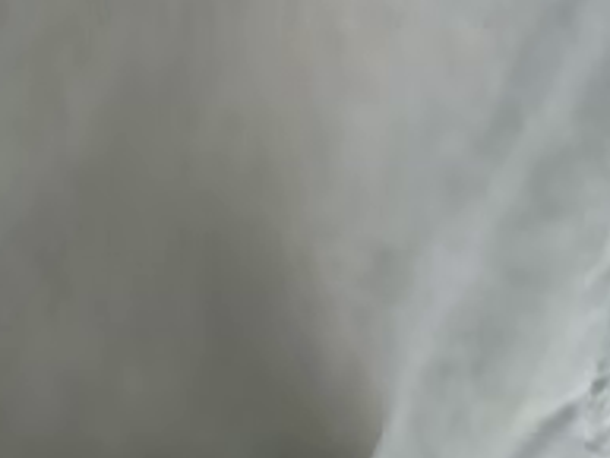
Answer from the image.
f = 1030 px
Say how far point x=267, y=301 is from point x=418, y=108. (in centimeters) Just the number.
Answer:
3.0
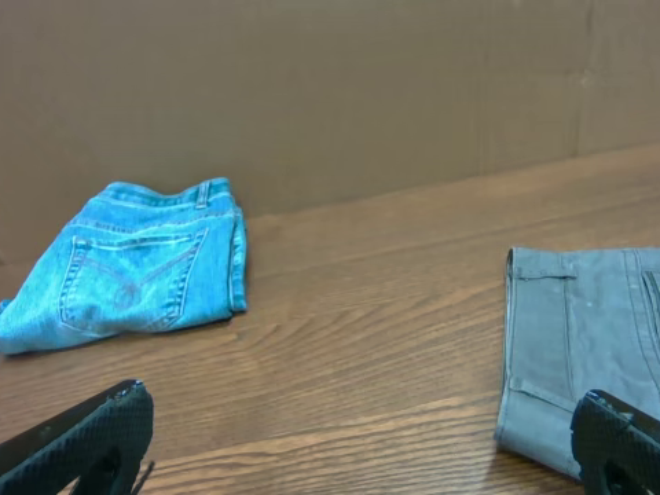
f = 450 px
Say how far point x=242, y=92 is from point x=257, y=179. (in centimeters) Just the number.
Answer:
11.2
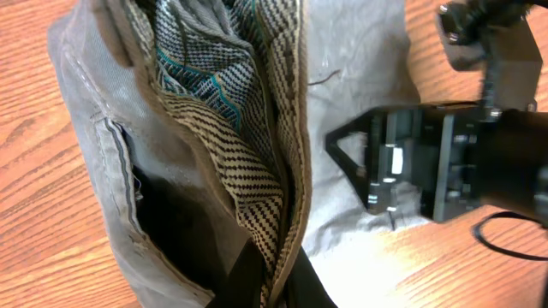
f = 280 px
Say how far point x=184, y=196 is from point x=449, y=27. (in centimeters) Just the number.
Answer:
21.2
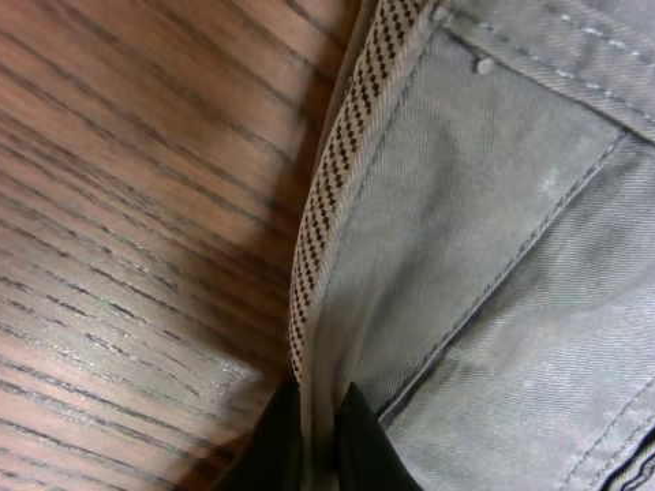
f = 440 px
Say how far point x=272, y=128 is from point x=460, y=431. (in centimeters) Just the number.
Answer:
8.6
